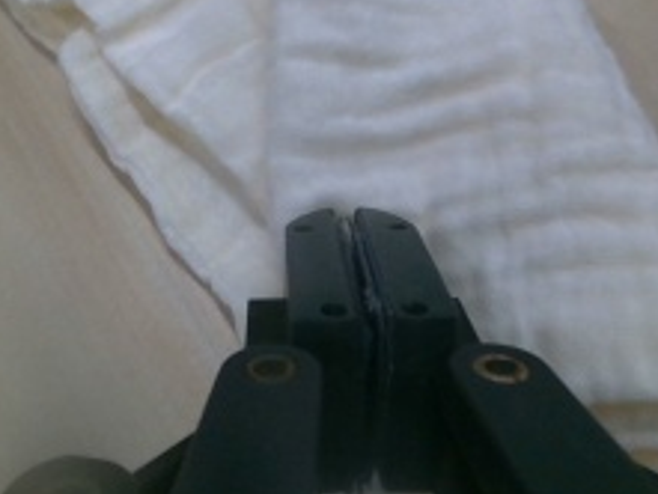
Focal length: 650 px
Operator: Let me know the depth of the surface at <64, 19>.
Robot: About 14.2 centimetres.
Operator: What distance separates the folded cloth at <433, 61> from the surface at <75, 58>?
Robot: About 7.8 centimetres.
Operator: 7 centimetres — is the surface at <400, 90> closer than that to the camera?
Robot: No.
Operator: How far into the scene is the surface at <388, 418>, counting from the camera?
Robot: About 7.5 centimetres.
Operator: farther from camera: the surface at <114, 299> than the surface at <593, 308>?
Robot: Yes.
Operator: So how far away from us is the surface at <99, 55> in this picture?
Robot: About 13.0 centimetres.
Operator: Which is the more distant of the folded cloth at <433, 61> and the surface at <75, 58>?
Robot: The surface at <75, 58>.
